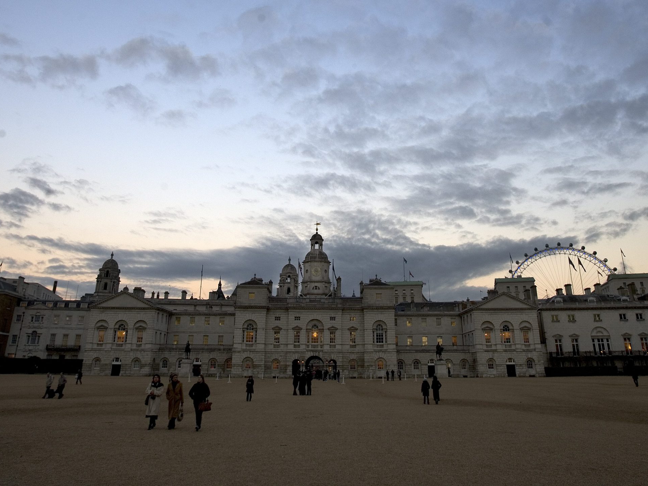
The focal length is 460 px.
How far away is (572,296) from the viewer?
248 ft

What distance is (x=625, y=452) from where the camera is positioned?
38.5 feet

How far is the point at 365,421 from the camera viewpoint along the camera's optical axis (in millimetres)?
18107

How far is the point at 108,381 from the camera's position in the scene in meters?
48.7

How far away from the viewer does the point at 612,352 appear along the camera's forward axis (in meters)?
66.9

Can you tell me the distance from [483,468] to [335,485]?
3.63m

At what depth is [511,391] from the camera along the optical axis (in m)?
34.3

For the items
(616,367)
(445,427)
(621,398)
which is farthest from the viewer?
(616,367)

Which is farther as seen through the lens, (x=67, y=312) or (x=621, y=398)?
(x=67, y=312)

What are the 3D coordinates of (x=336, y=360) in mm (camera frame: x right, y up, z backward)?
(1848, -17100, -66212)

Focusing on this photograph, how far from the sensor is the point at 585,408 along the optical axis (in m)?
22.2

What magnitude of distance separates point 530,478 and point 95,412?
1830 centimetres

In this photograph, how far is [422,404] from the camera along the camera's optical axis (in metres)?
24.8

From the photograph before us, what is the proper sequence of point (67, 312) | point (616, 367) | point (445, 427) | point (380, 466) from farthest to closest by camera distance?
point (67, 312), point (616, 367), point (445, 427), point (380, 466)

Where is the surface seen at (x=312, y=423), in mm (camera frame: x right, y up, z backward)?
(-432, -6946, -17521)

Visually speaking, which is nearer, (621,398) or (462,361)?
(621,398)

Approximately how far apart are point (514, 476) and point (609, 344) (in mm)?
70999

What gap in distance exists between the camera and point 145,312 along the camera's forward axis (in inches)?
2694

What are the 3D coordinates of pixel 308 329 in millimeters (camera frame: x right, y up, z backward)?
(-2268, -12899, -67668)

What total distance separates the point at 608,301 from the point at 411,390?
52410 millimetres

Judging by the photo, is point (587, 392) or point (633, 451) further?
point (587, 392)

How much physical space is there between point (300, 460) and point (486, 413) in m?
12.3

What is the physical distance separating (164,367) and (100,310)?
12972 millimetres
